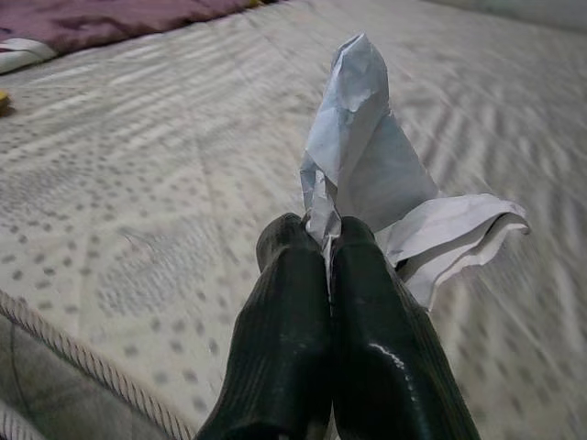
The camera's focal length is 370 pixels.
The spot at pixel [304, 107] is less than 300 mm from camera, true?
no
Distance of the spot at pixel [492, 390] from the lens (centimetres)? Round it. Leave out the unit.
23
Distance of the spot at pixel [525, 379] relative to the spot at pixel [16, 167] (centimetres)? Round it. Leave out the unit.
45
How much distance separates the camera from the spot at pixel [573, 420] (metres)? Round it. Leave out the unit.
0.22
